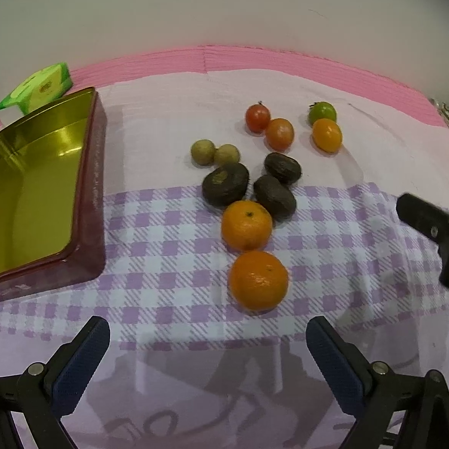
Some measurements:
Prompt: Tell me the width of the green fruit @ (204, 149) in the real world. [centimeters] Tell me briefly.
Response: The physical width of the green fruit @ (204, 149) comes out to 2.2 cm.

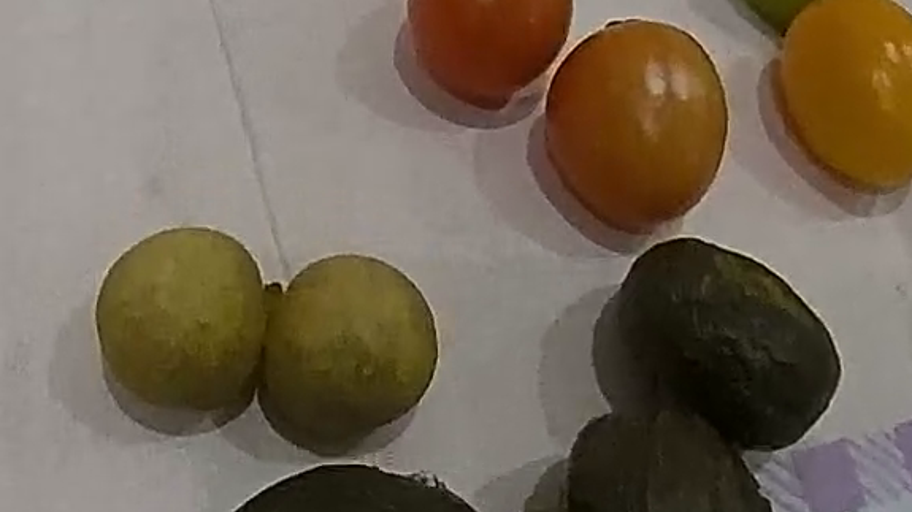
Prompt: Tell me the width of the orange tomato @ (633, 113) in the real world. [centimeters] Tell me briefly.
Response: The physical width of the orange tomato @ (633, 113) comes out to 3.2 cm.

